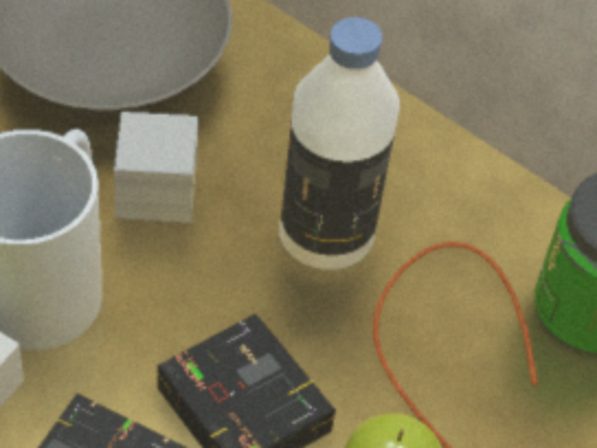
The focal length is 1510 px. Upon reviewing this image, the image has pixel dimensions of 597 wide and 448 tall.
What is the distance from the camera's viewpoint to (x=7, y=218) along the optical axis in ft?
3.258

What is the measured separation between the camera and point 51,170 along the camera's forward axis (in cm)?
96.0

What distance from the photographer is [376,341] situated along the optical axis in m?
0.991

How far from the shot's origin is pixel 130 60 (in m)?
1.134

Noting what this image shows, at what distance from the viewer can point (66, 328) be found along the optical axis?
962 mm

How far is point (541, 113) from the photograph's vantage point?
1.534 metres

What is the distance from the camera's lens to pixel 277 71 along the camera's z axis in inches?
44.98
